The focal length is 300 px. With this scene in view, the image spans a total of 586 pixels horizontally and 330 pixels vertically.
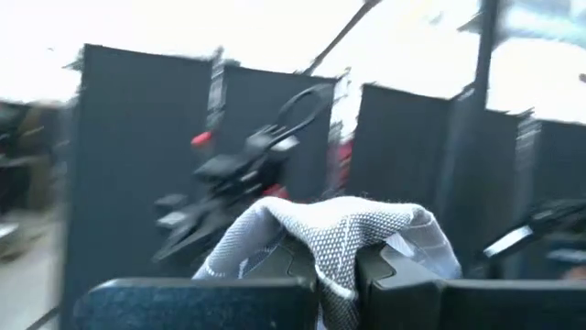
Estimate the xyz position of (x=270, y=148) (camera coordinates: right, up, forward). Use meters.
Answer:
(-0.034, 0.025, 0.405)

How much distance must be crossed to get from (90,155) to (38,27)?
2651 mm

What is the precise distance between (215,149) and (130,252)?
48.2 cm

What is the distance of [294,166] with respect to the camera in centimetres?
115.2

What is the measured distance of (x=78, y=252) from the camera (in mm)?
1051

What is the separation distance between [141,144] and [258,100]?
444 millimetres

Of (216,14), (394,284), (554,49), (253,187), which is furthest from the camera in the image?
(216,14)

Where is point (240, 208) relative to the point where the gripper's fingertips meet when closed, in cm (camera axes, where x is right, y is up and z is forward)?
(-8.1, -3.4, 27.2)

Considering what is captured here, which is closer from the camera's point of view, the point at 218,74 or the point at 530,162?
the point at 218,74

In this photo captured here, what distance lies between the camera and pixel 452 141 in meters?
1.230

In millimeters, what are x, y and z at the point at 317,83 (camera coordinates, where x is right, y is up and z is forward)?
(82, 311, 1102)

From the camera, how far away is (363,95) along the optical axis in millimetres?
1180

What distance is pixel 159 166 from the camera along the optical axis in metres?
1.058

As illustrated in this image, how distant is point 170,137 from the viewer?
1.054 meters

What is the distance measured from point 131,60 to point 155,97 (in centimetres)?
14.3

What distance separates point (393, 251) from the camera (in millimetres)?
69

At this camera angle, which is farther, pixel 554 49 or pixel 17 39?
pixel 17 39

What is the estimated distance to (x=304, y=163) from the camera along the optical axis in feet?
3.793

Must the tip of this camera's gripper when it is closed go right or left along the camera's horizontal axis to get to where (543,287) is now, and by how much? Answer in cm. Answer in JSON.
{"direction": "right", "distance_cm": 1.9}

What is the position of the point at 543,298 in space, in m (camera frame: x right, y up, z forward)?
(0.029, -0.015, 0.035)

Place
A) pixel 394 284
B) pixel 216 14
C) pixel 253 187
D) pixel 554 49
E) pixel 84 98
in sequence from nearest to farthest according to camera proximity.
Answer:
pixel 394 284, pixel 253 187, pixel 84 98, pixel 554 49, pixel 216 14

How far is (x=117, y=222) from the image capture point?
105.6 cm

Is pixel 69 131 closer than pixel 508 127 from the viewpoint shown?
Yes

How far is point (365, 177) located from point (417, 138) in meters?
0.274

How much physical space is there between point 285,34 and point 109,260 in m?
2.240

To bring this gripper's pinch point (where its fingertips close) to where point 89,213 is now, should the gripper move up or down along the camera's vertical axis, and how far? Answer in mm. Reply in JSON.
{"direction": "down", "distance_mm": 143}

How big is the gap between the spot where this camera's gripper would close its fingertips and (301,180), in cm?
105.0
